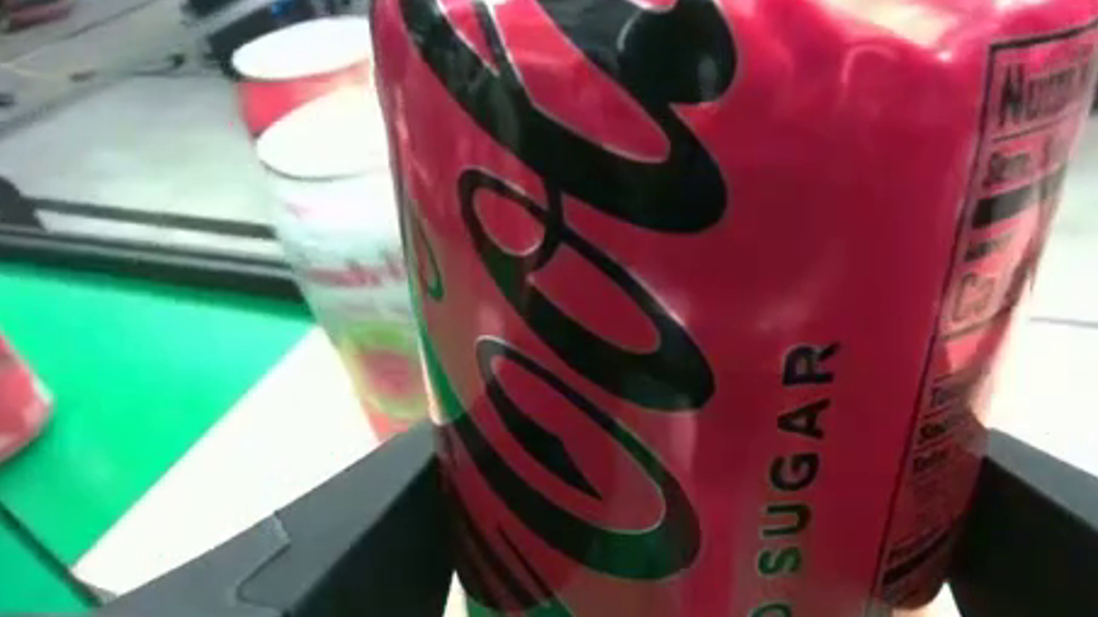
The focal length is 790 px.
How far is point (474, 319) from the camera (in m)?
0.07
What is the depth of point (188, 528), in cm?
27.6
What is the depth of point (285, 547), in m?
0.07
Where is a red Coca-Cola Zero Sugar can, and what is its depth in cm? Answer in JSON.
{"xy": [712, 253], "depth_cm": 5.5}
